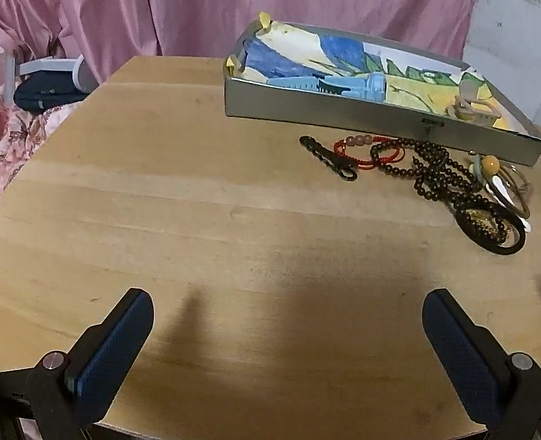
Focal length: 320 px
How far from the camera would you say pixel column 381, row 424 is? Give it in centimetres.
11.4 cm from the camera.
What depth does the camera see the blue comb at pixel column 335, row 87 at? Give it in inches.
10.2 in or so.
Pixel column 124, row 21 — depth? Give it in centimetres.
It's about 62.8 cm away.
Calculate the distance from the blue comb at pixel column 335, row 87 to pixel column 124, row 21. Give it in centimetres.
Estimated: 68.0 cm.
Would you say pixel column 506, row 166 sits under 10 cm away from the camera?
no
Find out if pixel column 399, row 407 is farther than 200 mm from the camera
no
